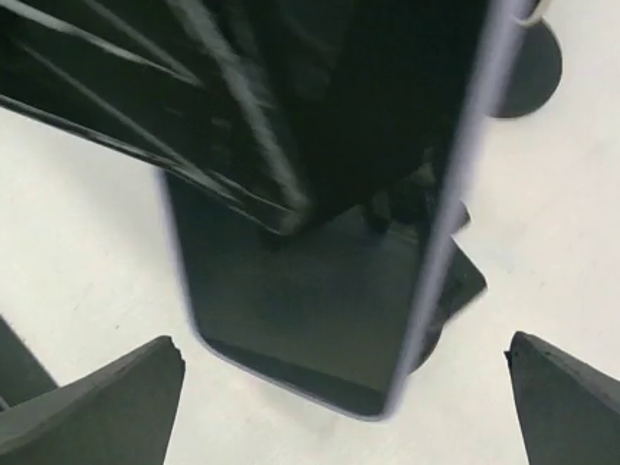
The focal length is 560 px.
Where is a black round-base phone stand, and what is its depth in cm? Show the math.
Pixel: (532, 85)
Opposite edges: (514, 67), (556, 84)
Size in the image = √((556 - 514)² + (84 - 67)²) = 45 px
True size ≈ 4.1 cm
Distance from the camera = focal length × true size / size in the image = 560 × 4.1 / 45 = 51.0 cm
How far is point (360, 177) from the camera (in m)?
0.12
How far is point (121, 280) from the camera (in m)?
0.41
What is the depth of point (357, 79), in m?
0.10
